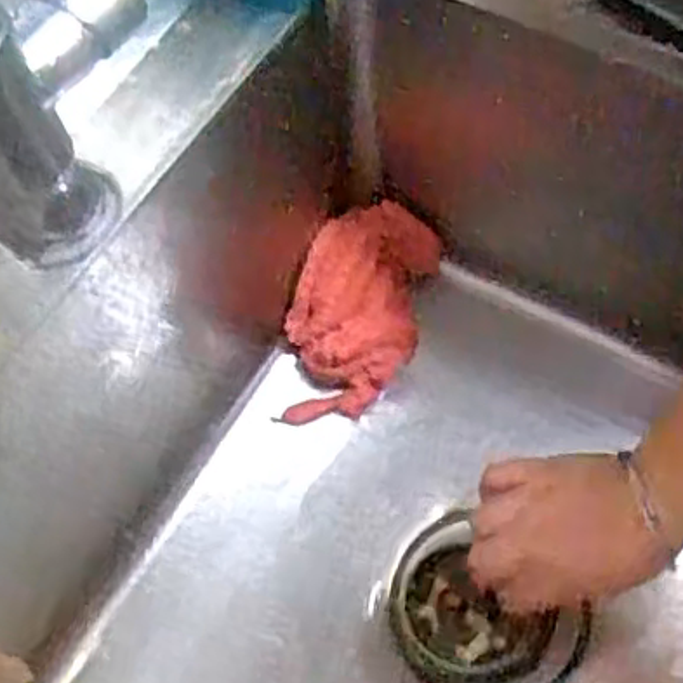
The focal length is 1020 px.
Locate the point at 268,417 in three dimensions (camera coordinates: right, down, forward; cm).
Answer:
(-4.8, 5.1, 67.6)

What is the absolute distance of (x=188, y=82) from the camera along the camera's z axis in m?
0.539

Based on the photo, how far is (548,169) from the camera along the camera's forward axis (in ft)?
1.957

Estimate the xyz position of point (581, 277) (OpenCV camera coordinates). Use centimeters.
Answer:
(15.4, -4.1, 65.2)

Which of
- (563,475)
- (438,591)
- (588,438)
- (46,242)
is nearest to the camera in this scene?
(46,242)

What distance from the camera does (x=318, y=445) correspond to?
66.7cm

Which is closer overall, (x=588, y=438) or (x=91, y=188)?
(x=91, y=188)

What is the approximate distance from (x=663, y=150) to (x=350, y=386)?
0.250 metres

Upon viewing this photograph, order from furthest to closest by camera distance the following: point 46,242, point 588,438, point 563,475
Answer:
point 588,438, point 563,475, point 46,242

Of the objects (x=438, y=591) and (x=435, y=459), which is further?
(x=435, y=459)

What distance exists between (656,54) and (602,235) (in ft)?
0.491

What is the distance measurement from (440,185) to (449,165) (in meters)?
0.021

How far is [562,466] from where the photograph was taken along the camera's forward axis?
0.536 meters

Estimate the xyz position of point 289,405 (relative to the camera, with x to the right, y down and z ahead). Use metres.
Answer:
(-0.035, 0.043, 0.680)

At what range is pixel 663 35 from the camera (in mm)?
481

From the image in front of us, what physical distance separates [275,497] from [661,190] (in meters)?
0.300

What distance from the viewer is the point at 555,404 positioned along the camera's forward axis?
662 millimetres

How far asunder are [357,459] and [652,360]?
20.0 cm

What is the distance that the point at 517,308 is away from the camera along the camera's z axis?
681 millimetres

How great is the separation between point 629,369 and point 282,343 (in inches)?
9.01

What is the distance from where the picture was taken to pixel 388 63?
0.580 m

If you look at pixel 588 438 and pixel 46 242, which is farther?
pixel 588 438

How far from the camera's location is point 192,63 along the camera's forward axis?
0.535m
